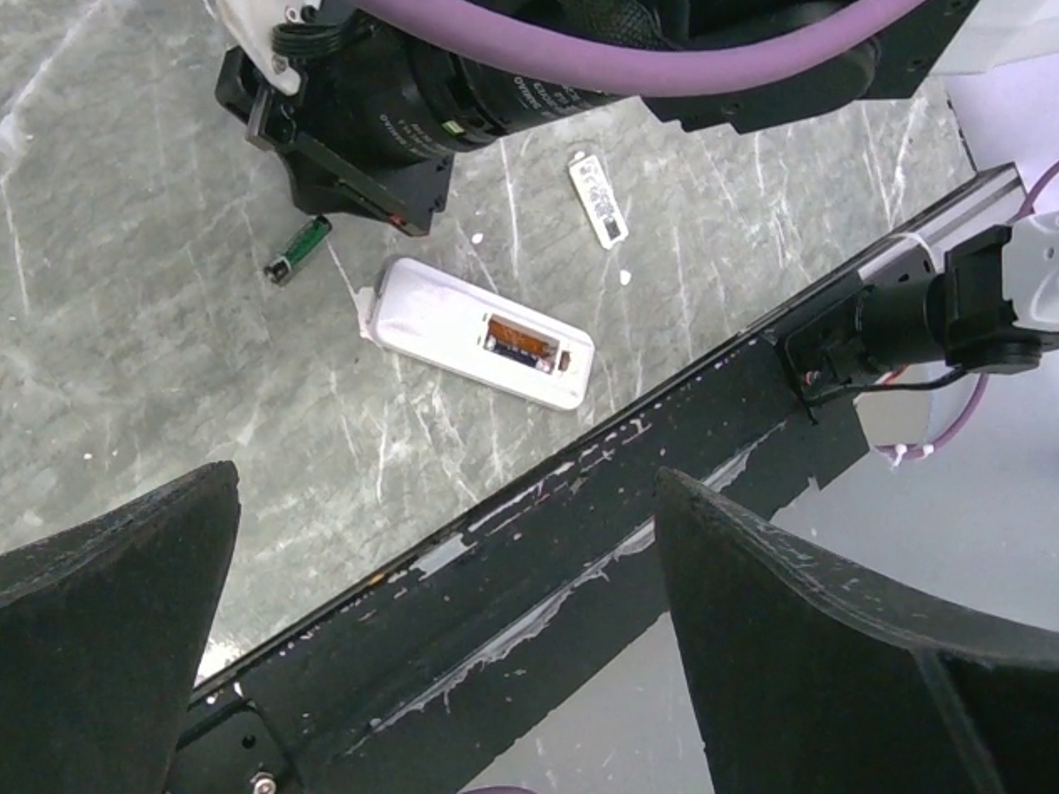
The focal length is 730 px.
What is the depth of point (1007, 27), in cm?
17.2
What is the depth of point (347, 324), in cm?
38.3
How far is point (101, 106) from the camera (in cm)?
33.9
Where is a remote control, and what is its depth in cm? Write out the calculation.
Position in the image: (481, 334)
Edges: (375, 294), (588, 375)
Span in the image = √((588 - 375)² + (375 - 294)²) = 228 px
Physical span ≈ 13.1 cm
Depth = focal length · physical span / span in the image = 730 · 13.1 / 228 = 41.9 cm
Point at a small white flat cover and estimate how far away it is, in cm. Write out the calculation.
Position in the image: (597, 198)
Edges: (578, 153), (617, 242)
Span in the image = √((617 - 578)² + (242 - 153)²) = 97 px
Physical span ≈ 6.1 cm
Depth = focal length · physical span / span in the image = 730 · 6.1 / 97 = 45.9 cm
